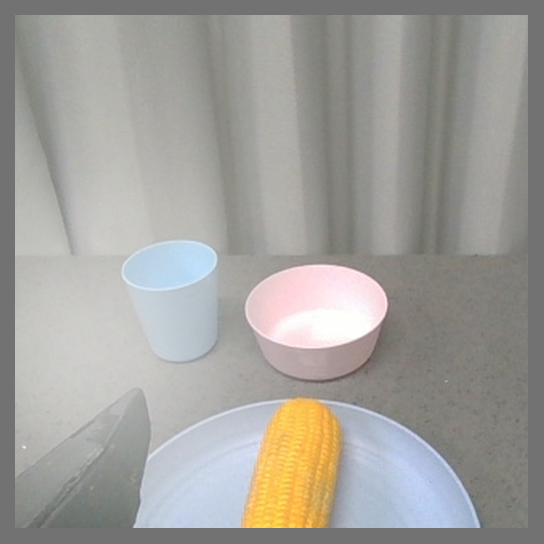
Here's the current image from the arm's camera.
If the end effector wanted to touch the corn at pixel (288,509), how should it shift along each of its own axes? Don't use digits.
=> Left four centimetres, down twenty-three centimetres, forward sixteen centimetres
